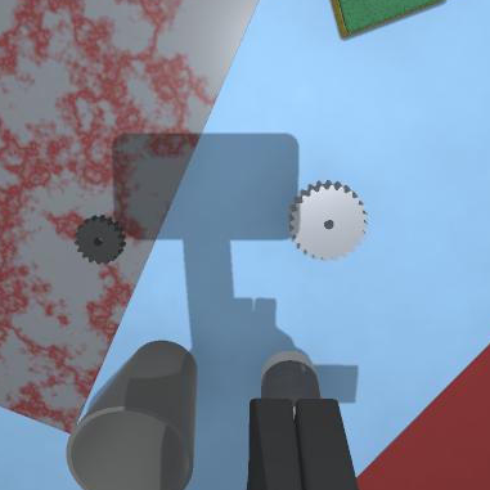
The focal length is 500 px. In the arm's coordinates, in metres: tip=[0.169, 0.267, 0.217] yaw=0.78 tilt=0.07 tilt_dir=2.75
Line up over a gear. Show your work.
Gear: at (324, 208)
Going straight down, the gripper lands at: (277, 211)
Error right in the image ≈ 0.031 m
Error up in the image ≈ 0.007 m
Image right, in the arm's axes = (cos(yaw), sin(yaw)) = (cos(0.78), sin(0.78)) = (0.711, 0.703)
Image up, in the arm's axes = (-sin(yaw), cos(yaw)) = (-0.703, 0.711)
Move = error right · image right + error up · image up = 0.031 · (0.711, 0.703) + 0.007 · (-0.703, 0.711) = (0.017, 0.027) m
Target = tip + move = (0.169, 0.267) + (0.017, 0.027) = (0.186, 0.294) m
Distance to move = √(0.017² + 0.027²) = 0.032 m
Lined up before moving (within 0.02 m)? 0.032 ≥ 0.02, so no
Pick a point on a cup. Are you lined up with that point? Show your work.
Cup: at (139, 443)
Going straight down, the gripper lands at: (277, 211)
Error right in the image ≈ -0.097 m
Error up in the image ≈ -0.162 m
Image right, in the arm's axes = (cos(yaw), sin(yaw)) = (cos(0.78), sin(0.78)) = (0.711, 0.703)
Image up, in the arm's axes = (-sin(yaw), cos(yaw)) = (-0.703, 0.711)
Move = error right · image right + error up · image up = -0.097 · (0.711, 0.703) + (-0.162) · (-0.703, 0.711) = (0.045, -0.183) m
Target = tip + move = (0.169, 0.267) + (0.045, -0.183) = (0.214, 0.084) m
Distance to move = √(0.045² + (-0.183)²) = 0.188 m
Lined up (within 0.02 m)? 0.188 ≥ 0.02, so no
